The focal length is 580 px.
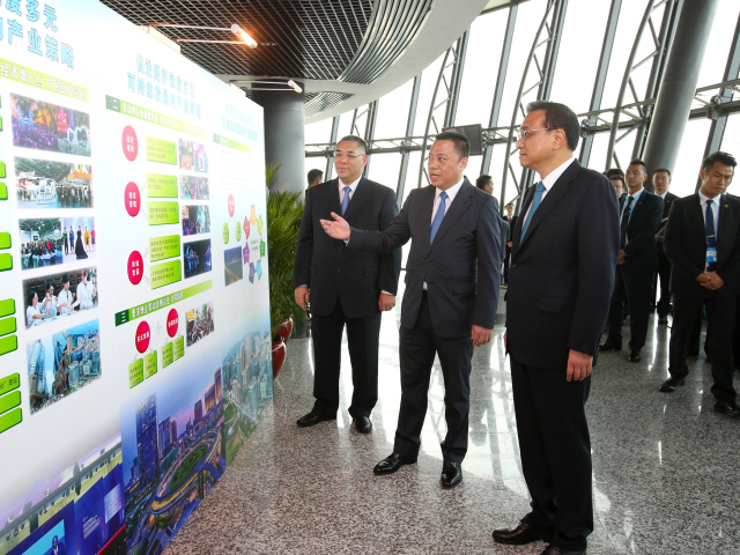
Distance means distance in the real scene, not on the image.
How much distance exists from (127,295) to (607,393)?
3.34 meters

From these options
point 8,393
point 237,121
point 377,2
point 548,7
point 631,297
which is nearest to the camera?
point 8,393

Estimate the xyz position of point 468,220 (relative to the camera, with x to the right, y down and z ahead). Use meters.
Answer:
(0.44, -0.26, 2.61)

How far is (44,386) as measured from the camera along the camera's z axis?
1.49m

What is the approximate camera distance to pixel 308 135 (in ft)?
52.1

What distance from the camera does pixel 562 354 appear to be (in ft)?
6.55

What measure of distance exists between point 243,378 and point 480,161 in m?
8.69

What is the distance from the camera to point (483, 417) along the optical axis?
11.8ft

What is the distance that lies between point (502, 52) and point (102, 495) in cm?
1078

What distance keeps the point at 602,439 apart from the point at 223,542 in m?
2.11

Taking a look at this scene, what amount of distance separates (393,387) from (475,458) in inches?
49.8

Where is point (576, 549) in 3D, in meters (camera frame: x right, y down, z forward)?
(0.73, 0.96, 2.07)

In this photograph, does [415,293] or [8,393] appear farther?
[415,293]

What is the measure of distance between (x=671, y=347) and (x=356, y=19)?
4.73 m

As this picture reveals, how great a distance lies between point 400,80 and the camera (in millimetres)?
10553

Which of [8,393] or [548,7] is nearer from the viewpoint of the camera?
[8,393]

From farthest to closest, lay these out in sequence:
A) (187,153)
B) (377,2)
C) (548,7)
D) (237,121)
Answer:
(548,7)
(377,2)
(237,121)
(187,153)

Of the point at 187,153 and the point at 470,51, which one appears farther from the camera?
the point at 470,51

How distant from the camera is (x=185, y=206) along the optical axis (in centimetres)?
233

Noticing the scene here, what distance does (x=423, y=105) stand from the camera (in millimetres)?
12088

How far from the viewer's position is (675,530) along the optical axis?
7.59 feet

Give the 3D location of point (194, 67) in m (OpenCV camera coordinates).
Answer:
(-0.74, -0.89, 2.46)

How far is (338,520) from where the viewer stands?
2.35m
